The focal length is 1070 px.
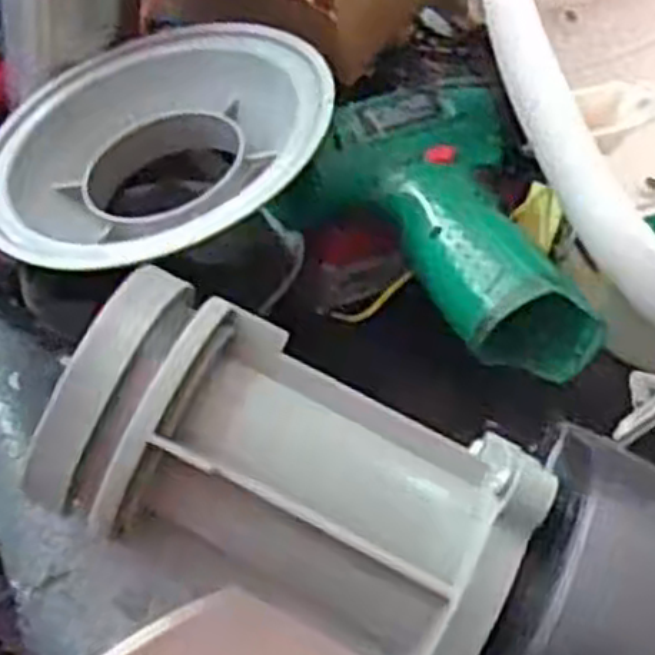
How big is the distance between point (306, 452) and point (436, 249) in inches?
7.81

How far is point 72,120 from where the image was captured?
47.0 centimetres

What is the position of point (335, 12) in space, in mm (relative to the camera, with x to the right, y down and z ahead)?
(4, -149, 492)

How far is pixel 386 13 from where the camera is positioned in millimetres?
516

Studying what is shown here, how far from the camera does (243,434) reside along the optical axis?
0.262 metres

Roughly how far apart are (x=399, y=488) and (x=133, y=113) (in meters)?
0.261

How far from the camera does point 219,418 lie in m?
0.259

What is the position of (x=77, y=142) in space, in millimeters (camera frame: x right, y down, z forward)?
(-113, -83, 469)

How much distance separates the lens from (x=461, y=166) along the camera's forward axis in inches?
19.35

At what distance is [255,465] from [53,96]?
0.276 metres

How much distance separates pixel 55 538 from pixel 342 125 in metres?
0.209

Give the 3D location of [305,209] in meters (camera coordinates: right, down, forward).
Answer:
(-0.010, -0.052, 0.469)

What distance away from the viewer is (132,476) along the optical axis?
9.86 inches

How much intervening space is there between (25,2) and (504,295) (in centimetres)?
25.7

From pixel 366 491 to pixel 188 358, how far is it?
5.8cm

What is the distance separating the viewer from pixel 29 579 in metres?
0.407

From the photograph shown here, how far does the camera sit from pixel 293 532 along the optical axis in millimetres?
273

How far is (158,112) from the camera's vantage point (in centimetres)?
47.3
